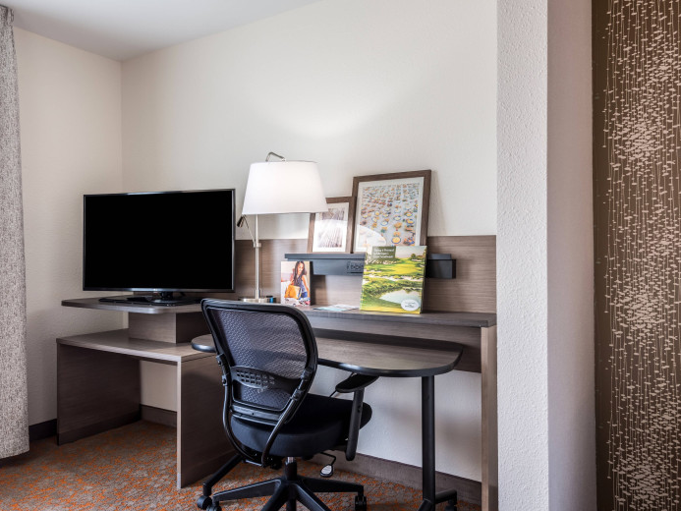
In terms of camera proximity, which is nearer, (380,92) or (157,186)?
(380,92)

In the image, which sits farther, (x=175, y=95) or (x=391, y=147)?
(x=175, y=95)

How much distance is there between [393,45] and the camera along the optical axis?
8.21 ft

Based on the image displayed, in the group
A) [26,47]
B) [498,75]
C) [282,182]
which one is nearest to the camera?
[498,75]

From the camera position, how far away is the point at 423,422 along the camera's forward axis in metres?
2.02

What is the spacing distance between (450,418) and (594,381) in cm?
62

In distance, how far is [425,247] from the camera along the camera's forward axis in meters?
2.31

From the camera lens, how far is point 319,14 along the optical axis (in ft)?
8.90

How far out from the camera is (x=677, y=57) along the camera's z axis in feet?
6.45

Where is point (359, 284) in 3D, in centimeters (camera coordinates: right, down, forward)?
(9, 14, 255)

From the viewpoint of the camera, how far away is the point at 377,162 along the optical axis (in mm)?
2562

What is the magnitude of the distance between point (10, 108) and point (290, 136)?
4.83 feet

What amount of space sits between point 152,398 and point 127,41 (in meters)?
2.23

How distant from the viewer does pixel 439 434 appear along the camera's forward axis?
2.43m

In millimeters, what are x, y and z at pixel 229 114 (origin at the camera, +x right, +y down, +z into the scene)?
(-647, -820, 3040)

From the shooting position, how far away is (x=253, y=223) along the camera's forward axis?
116 inches

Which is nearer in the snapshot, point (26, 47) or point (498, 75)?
point (498, 75)

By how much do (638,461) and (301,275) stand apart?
1.60 m

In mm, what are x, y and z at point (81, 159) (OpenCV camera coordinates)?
(-1628, -601, 3244)

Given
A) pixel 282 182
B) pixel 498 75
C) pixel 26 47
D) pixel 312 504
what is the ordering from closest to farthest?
1. pixel 498 75
2. pixel 312 504
3. pixel 282 182
4. pixel 26 47

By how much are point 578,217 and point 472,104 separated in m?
0.71

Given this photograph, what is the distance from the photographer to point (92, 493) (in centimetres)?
235

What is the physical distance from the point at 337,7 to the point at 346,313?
5.09ft
